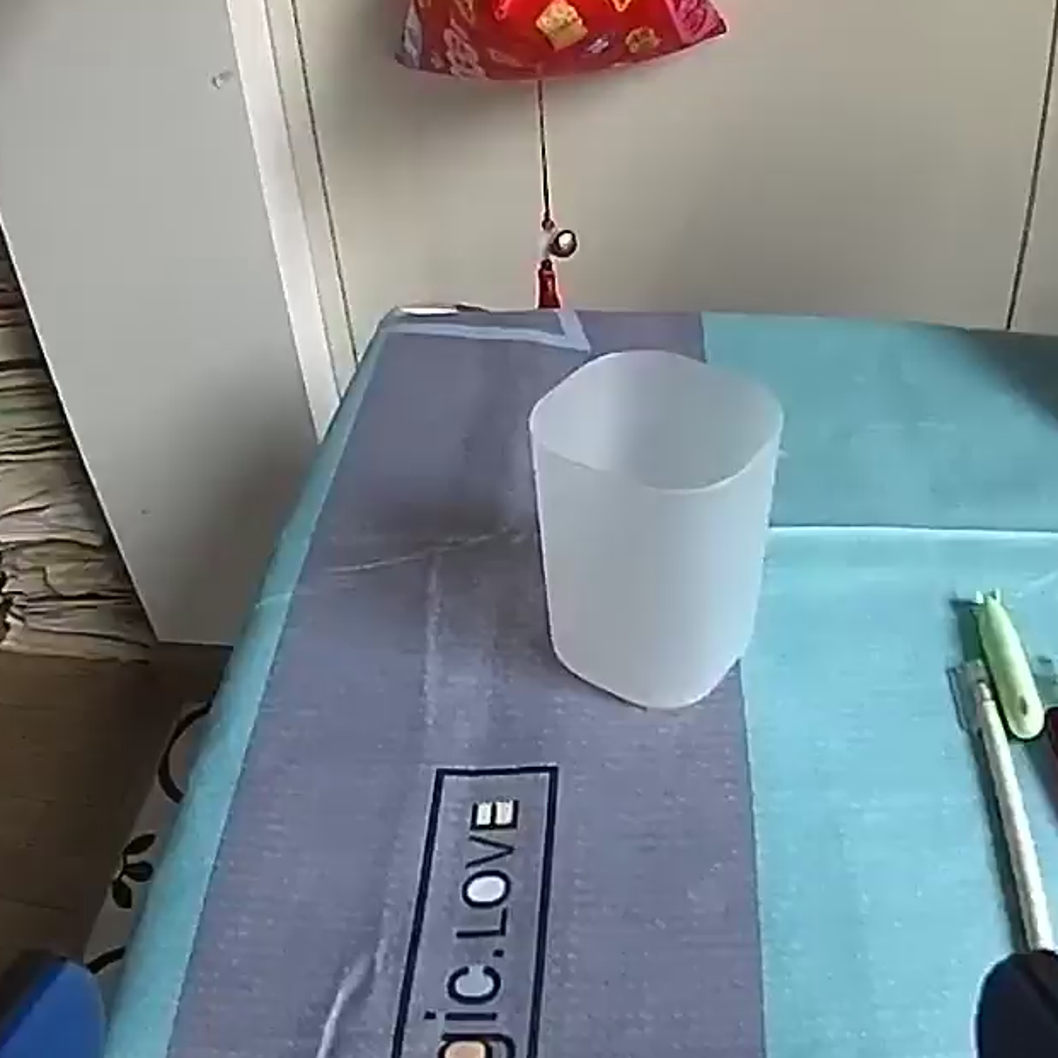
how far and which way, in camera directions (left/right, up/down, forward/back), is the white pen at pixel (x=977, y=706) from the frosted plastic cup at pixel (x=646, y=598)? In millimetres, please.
119 mm to the right, 35 mm down and 25 mm forward
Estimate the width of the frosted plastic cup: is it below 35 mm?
no
